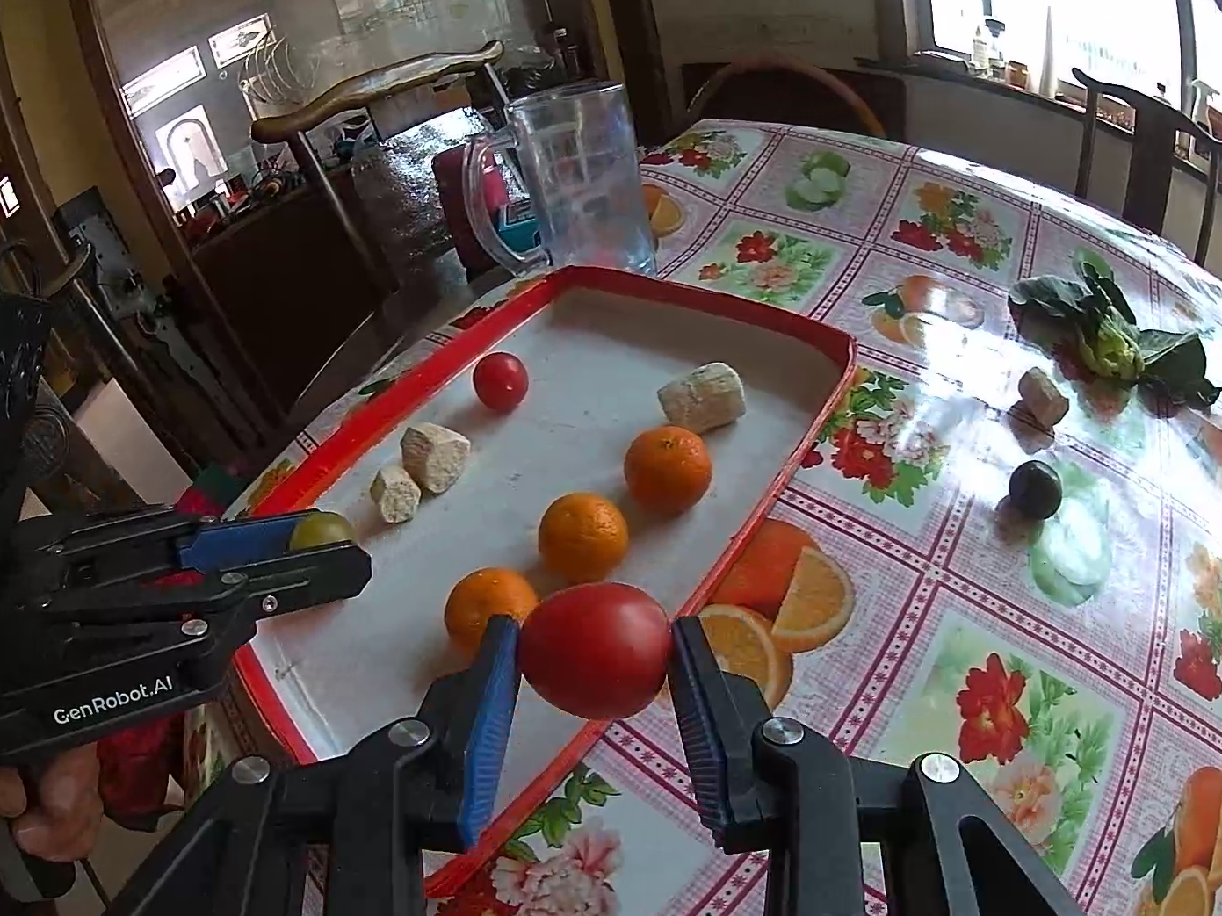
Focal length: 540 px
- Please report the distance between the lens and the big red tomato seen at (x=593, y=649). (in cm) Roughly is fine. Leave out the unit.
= 10
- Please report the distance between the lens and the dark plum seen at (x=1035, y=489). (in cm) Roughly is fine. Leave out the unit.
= 17
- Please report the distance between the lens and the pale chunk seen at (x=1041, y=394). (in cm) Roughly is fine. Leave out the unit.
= 20
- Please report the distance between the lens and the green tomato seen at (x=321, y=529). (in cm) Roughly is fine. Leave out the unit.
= 16
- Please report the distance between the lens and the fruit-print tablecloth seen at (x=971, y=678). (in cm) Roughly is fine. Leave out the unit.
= 15
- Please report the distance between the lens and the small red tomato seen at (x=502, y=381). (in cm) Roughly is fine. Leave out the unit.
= 28
